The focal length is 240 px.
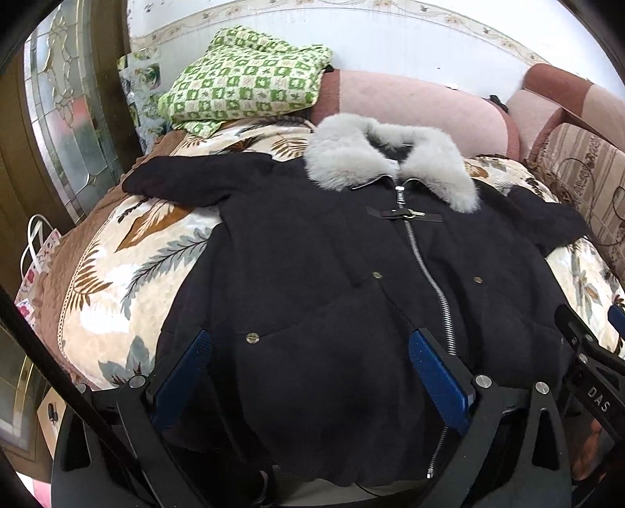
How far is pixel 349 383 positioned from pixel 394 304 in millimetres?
90

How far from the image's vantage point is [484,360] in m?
0.17

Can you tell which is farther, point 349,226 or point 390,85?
point 390,85

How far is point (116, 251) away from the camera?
11.94 inches

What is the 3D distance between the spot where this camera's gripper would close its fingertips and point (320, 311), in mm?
77

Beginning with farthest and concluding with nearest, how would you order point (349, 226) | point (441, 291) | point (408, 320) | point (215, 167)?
point (215, 167) > point (349, 226) > point (441, 291) > point (408, 320)

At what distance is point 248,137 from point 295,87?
0.19 m

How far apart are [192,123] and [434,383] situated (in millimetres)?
844

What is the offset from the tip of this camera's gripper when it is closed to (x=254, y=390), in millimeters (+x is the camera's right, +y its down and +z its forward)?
(-44, 66, 34)

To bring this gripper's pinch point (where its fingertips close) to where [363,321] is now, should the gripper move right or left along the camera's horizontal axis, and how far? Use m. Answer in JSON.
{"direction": "right", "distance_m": 0.046}

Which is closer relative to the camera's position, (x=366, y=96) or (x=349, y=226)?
(x=349, y=226)

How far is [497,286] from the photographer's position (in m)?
0.22

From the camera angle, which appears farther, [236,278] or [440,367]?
[236,278]

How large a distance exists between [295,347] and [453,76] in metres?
1.14

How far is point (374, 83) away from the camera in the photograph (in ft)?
1.94

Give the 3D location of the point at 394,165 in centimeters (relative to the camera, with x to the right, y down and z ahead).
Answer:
(15.5, -17.6, 40.3)

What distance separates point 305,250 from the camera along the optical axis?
0.815 ft

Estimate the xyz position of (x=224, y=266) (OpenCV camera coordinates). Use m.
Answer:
(-0.087, 0.005, 0.231)

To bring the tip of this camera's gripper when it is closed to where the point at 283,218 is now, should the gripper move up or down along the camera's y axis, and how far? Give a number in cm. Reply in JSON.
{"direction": "up", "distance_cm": 8.2}

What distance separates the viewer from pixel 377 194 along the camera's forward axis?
37.8 centimetres

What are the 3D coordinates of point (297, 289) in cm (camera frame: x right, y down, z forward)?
(-1.3, 2.6, 21.8)

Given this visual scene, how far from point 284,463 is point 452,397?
142 millimetres

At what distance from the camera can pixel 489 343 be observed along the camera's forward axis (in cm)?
17.6

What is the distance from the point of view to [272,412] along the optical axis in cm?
15.5

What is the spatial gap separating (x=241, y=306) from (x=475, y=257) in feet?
0.95

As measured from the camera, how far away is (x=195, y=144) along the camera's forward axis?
59.4 cm

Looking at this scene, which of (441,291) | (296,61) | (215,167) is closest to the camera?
(441,291)
